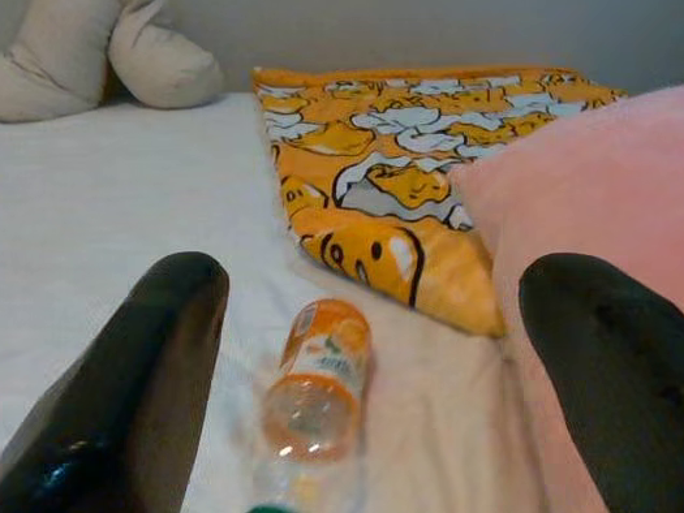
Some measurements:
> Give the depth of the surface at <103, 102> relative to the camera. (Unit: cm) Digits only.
103
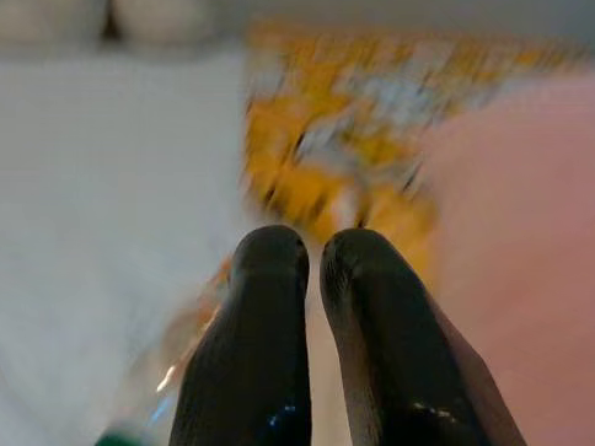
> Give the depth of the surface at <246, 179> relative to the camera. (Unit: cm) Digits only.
49
